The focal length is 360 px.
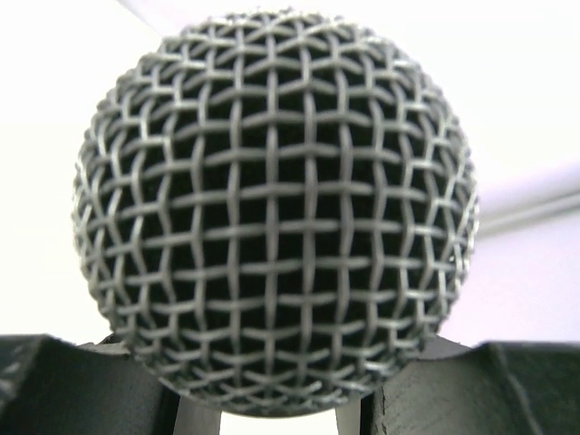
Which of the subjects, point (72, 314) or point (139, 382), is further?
point (72, 314)

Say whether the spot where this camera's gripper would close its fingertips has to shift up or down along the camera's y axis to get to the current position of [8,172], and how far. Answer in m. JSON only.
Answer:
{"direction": "up", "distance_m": 0.071}

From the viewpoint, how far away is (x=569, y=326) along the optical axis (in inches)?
16.77

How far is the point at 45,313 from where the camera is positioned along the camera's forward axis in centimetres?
35.6

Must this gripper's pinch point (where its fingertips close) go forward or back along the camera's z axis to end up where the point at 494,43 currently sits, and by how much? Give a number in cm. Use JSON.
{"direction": "forward", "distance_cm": 26.6}

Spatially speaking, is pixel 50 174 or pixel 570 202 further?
pixel 570 202

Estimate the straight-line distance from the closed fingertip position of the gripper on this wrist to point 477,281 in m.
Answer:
0.522

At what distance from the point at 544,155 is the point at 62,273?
637 millimetres

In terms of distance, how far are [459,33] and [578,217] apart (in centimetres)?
30.9

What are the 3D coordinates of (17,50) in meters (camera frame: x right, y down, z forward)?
(-0.320, -0.200, 0.414)

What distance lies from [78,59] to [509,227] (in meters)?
0.681

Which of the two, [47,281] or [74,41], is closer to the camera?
[47,281]

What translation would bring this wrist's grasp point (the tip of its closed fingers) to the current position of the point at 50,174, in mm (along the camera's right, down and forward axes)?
(-266, -72, 246)

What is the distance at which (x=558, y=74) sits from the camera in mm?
417

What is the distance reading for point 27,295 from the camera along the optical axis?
1.153 feet

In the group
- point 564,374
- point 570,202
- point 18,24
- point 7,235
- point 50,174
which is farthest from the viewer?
point 570,202

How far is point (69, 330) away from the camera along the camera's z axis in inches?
14.28

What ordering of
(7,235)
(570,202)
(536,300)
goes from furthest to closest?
(570,202) > (536,300) > (7,235)

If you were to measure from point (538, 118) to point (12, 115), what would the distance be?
0.643 m

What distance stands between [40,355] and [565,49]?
20.99 inches

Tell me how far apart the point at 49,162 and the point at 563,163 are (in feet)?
2.199

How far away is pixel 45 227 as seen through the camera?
1.239ft

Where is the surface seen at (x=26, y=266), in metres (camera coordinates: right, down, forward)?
(-0.268, 0.047, 0.358)

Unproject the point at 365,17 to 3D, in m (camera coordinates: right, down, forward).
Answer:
(0.095, -0.255, 0.443)

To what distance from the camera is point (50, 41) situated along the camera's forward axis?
0.438 m

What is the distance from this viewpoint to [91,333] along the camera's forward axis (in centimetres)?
37.3

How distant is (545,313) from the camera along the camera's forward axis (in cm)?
45.7
